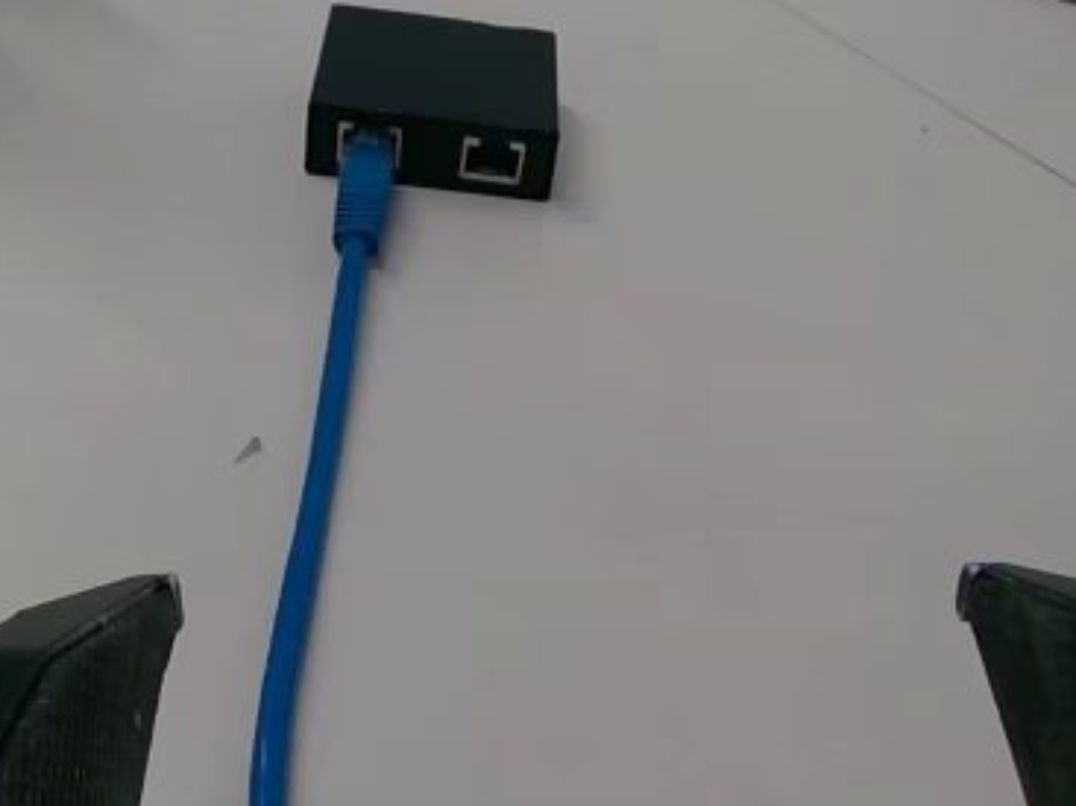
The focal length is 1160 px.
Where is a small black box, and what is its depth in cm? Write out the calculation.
Location: (461, 92)
Opposite edges: (314, 88), (555, 116)
Size in pixels = sqrt((555 - 314)^2 + (116 - 88)^2) = 243 px
True size ≈ 5.2 cm
Depth = focal length * true size / size in pixels = 1160 * 5.2 / 243 = 24.8 cm
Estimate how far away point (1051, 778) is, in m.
0.09
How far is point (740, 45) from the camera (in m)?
0.33
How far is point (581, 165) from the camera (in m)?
0.27
